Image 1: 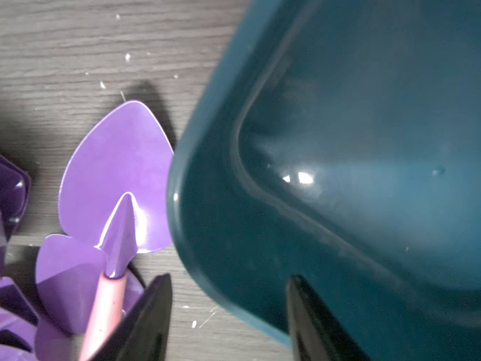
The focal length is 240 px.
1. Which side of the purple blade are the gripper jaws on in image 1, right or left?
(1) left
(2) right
(2)
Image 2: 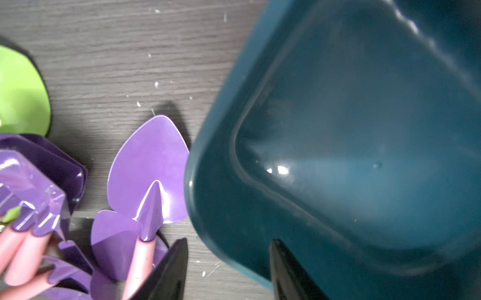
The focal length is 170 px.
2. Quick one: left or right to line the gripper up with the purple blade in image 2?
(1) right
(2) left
(2)
